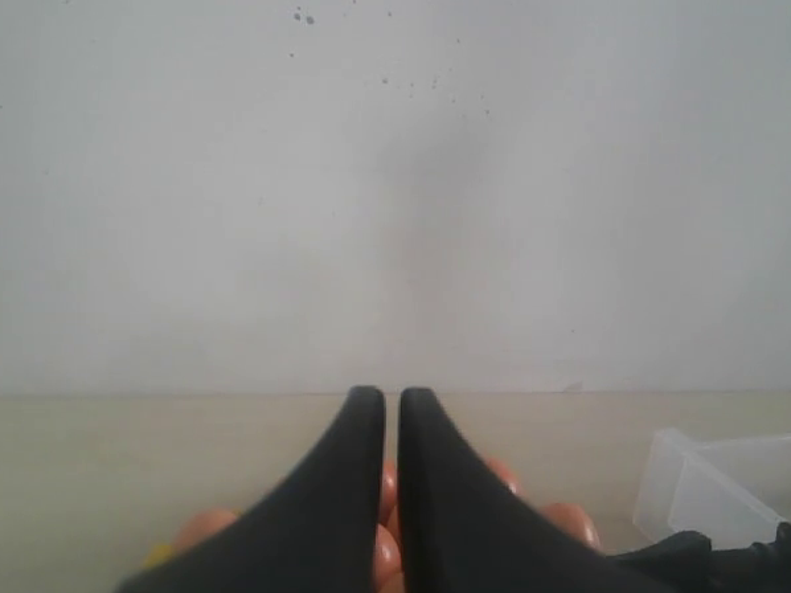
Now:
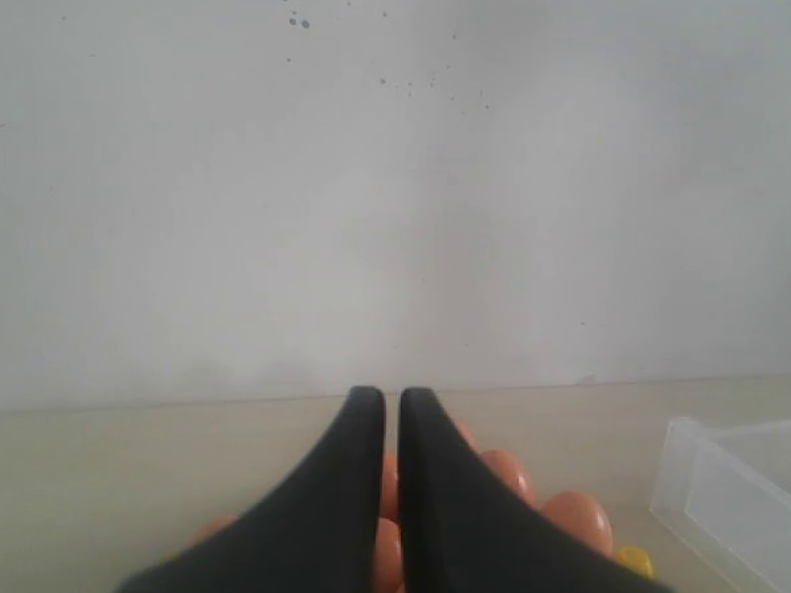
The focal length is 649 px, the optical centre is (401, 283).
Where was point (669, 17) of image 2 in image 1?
[672, 31]
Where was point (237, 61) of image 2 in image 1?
[239, 55]
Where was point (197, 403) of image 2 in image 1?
[185, 395]
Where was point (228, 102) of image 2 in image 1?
[228, 95]
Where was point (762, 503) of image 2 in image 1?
[745, 518]
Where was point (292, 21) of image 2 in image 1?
[297, 17]
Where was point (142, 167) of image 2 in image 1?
[139, 157]
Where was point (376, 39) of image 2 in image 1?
[380, 38]
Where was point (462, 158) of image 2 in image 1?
[460, 161]
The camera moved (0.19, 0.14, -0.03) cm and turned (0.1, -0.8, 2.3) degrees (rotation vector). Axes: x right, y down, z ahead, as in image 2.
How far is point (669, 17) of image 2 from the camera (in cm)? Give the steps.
Match in image 1: (672, 31)
Lens distortion: small
Without the rotation = (672, 31) rotated by (-0.1, 0.8, -2.3) degrees = (672, 20)
Disparity in x = 672 - 669 = 3 px, too small to triangulate
Depth by eye ≈ 54.3 cm
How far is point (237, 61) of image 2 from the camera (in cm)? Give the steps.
Match in image 1: (239, 55)
Lens distortion: small
Without the rotation = (239, 55) rotated by (-0.1, 0.8, -2.3) degrees = (240, 64)
Disparity in x = 240 - 237 = 3 px, too small to triangulate
Depth by eye ≈ 49.3 cm
